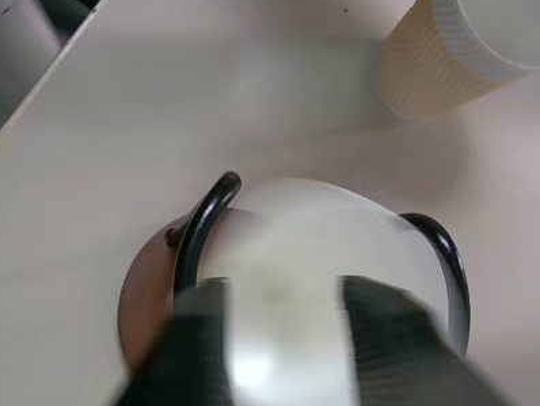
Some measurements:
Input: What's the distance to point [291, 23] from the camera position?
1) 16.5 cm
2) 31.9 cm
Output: 2) 31.9 cm
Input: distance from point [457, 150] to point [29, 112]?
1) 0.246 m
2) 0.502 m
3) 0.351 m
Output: 1) 0.246 m
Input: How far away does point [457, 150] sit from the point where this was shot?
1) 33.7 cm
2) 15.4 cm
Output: 1) 33.7 cm
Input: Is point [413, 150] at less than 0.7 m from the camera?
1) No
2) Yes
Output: 2) Yes
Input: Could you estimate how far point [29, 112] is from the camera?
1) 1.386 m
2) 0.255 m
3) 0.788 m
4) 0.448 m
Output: 2) 0.255 m
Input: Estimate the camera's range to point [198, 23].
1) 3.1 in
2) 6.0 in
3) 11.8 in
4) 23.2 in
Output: 3) 11.8 in
